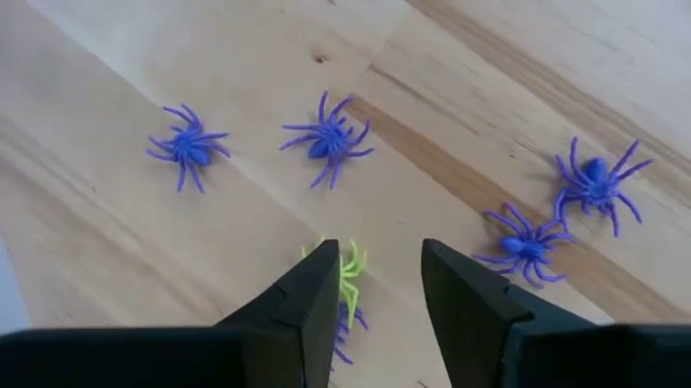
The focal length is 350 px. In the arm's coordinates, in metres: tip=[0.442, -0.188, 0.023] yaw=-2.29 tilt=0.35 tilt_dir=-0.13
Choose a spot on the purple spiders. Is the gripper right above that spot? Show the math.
Purple spiders: at (328, 137)
Where the gripper would land: (392, 238)
Error right in the picture ≈ -0.024 m
Error up in the picture ≈ 0.038 m
Picture right, in the arm's axes = (cos(yaw), sin(yaw)) = (cos(-2.29), sin(-2.29)) = (-0.659, -0.752)
Picture up, in the arm's axes = (-sin(yaw), cos(yaw)) = (0.752, -0.659)
Move = error right * picture right + error up * picture up = -0.024 * (-0.659, -0.752) + 0.038 * (0.752, -0.659) = (0.044, -0.007) m
New position = tip + move = (0.442, -0.188) + (0.044, -0.007) = (0.486, -0.195) m
Distance to move = sqrt(0.044^2 + (-0.007)^2) = 0.045 m
Lined up (within 0.02 m)? 0.045 >= 0.02, so no
